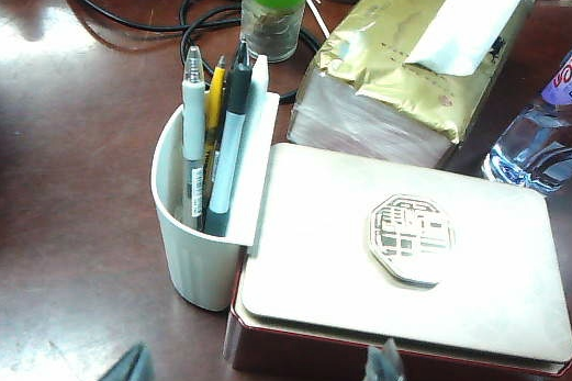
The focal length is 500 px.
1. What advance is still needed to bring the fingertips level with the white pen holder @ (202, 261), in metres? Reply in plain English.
In the pointing direction, the distance still to close between the jaws and the white pen holder @ (202, 261) is 0.114 m.
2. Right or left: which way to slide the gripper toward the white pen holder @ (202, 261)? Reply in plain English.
Aligning the TCP with the white pen holder @ (202, 261) requires a shift to the left.
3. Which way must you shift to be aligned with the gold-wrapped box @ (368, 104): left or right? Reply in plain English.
To reach the gold-wrapped box @ (368, 104), the hand has to go right.
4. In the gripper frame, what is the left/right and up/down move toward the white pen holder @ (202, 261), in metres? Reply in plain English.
Aligning the claw with the white pen holder @ (202, 261) in the gripper's frame takes 0.041 m left and 0.081 m down.
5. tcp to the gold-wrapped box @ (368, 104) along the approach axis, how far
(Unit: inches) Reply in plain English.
Along the gripper's pointing direction, the gold-wrapped box @ (368, 104) lies ahead of the fingertips by 8.5 in.
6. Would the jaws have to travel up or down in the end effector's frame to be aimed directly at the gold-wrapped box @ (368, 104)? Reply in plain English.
In the gripper frame, pointing straight at the gold-wrapped box @ (368, 104) requires the gripper to move down.
